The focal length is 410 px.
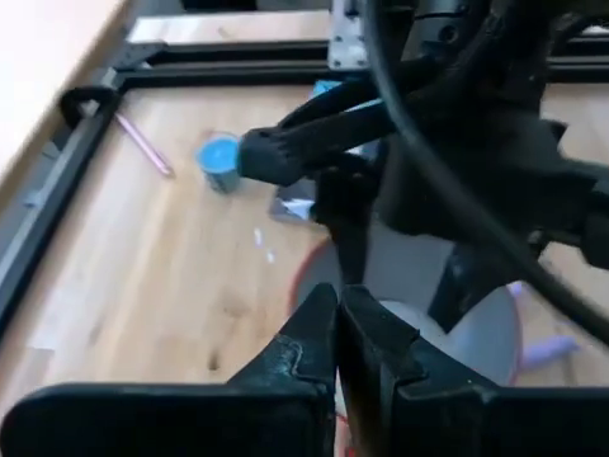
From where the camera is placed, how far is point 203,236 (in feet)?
1.367

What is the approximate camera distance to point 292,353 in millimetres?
67

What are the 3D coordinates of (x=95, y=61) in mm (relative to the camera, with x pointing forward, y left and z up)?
(672, 345, 275)

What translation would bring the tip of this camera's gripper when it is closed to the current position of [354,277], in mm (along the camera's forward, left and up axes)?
(97, -16, -5)

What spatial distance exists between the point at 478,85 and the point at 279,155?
0.082m

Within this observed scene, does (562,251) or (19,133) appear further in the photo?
(19,133)

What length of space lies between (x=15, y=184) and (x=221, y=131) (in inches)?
11.14

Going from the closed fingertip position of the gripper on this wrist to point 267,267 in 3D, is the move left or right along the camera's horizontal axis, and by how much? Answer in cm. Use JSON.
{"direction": "left", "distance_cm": 4.5}

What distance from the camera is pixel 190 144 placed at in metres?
0.494

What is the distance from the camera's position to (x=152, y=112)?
1.748 feet

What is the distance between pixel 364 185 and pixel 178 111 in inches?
16.28

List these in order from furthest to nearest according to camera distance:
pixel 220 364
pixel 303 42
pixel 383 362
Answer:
pixel 303 42 → pixel 220 364 → pixel 383 362

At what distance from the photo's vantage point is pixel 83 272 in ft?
1.328

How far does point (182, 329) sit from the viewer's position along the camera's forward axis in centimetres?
36.3

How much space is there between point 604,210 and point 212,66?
505 mm

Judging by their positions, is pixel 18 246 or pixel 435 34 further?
pixel 18 246

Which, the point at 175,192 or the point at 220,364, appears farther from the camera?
the point at 175,192

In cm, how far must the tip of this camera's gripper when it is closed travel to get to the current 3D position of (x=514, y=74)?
11.3

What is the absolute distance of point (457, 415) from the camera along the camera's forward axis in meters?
0.042

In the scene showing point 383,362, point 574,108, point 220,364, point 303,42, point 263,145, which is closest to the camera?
point 383,362

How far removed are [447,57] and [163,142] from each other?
411mm

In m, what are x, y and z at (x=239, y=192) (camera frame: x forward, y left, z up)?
(0.445, 0.071, 0.039)

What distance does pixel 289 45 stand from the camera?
555 mm

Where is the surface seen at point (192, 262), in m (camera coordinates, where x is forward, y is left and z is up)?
(0.401, 0.110, -0.033)

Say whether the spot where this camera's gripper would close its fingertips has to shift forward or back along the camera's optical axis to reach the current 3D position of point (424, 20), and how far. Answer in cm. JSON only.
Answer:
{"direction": "forward", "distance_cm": 5.6}

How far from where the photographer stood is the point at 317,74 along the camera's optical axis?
0.522m

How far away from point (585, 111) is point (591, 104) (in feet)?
0.046
